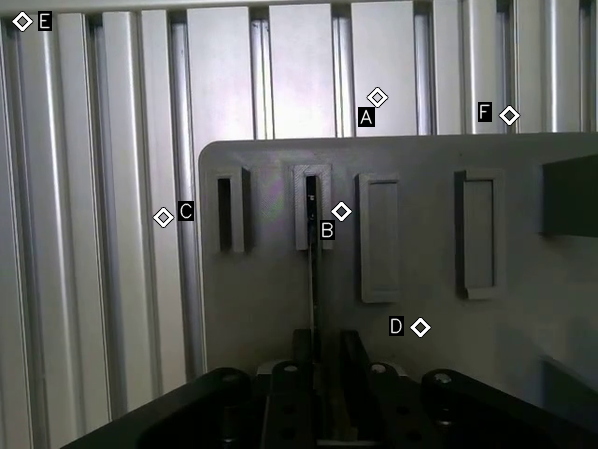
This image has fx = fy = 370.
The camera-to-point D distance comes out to 6.9 inches.
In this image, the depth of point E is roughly 6.9 inches.
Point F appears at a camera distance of 7.1 inches.
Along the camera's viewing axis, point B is 6.7 inches out.
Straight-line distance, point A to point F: 2.6 inches.
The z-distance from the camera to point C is 7.1 inches.
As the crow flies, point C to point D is 5.3 inches.
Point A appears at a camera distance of 7.0 inches.
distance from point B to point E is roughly 7.0 inches
